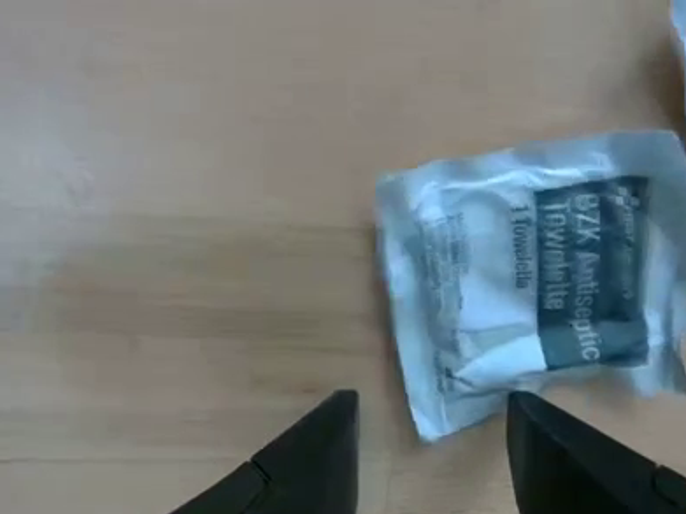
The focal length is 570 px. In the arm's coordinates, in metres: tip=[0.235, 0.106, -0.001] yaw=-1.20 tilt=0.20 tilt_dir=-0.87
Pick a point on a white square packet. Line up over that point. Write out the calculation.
White square packet: at (537, 278)
Spot straight below the gripper: (432, 419)
Error right in the image ≈ 0.018 m
Error up in the image ≈ 0.029 m
Image right, in the arm's axes = (cos(yaw), sin(yaw)) = (cos(-1.20), sin(-1.20)) = (0.362, -0.932)
Image up, in the arm's axes = (-sin(yaw), cos(yaw)) = (0.932, 0.362)
Move = error right × image right + error up × image up = 0.018 × (0.362, -0.932) + 0.029 × (0.932, 0.362) = (0.034, -0.006) m
Goal = tip + move = (0.235, 0.106) + (0.034, -0.006) = (0.269, 0.100) m
Length of the move = √(0.034² + (-0.006)²) = 0.035 m
Lined up already (within 0.02 m)? 0.035 ≥ 0.02, so no
